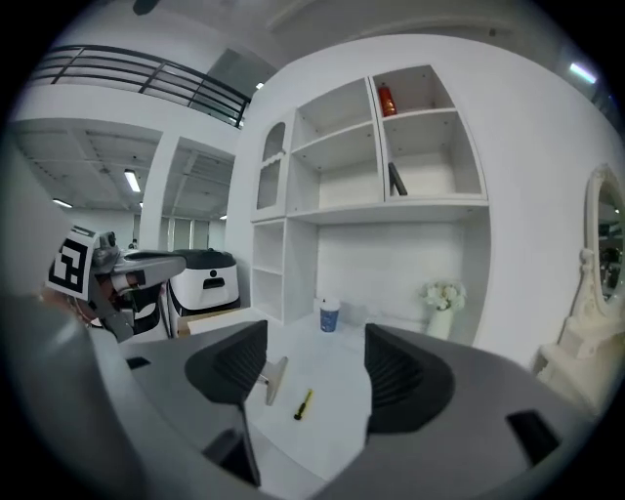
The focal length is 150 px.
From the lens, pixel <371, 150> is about 55.6 cm away.
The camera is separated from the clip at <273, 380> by 30.8 cm.
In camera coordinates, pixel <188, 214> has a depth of 446.0 cm.
